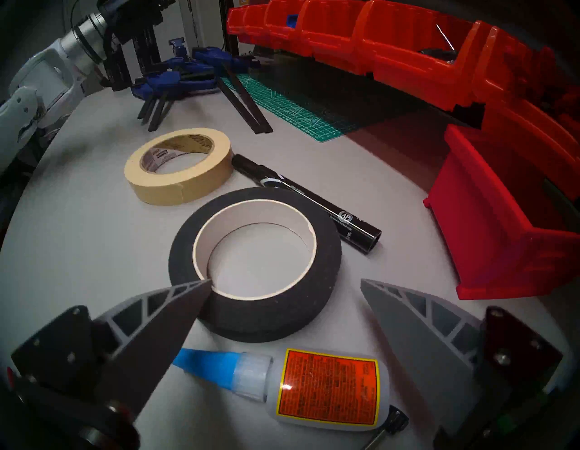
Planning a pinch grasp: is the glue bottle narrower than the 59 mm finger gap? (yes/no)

Yes.

